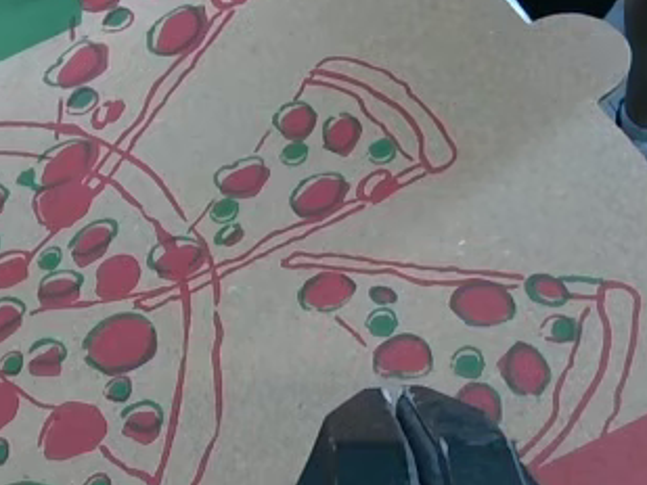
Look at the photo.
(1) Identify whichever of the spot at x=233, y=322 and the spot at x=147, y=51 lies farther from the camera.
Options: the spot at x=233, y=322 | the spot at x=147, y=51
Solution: the spot at x=147, y=51
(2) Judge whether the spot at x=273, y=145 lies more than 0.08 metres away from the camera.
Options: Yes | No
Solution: Yes
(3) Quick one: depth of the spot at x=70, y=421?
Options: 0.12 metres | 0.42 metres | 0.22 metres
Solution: 0.12 metres
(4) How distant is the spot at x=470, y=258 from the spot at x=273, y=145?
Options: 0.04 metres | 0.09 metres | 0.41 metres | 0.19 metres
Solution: 0.04 metres
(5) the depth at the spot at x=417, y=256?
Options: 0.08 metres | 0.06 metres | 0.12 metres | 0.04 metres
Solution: 0.12 metres
